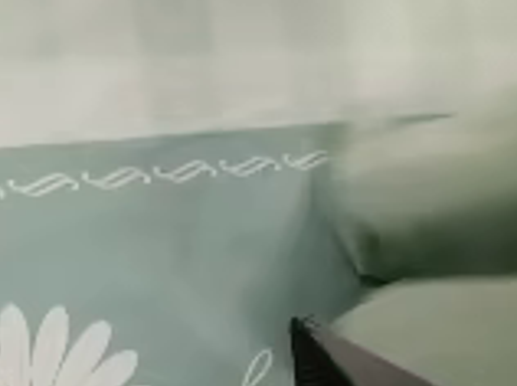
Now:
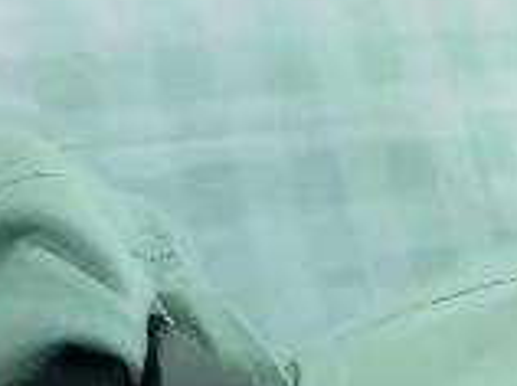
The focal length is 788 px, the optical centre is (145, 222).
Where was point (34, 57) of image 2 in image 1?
out of view
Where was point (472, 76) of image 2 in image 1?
out of view
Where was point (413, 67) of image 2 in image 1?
out of view
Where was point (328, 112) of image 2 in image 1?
out of view
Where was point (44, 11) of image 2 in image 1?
out of view
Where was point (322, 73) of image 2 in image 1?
out of view
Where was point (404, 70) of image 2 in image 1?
out of view
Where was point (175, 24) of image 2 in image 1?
out of view
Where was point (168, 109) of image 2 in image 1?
out of view
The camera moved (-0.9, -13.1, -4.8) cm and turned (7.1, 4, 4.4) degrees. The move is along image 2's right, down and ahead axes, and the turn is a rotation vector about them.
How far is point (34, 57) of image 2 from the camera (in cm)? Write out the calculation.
Same point in image 1: out of view, so can't triangulate
Depth ~ 46.5 cm
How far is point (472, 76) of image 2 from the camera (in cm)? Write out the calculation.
Same point in image 1: out of view, so can't triangulate
Depth ~ 57.4 cm
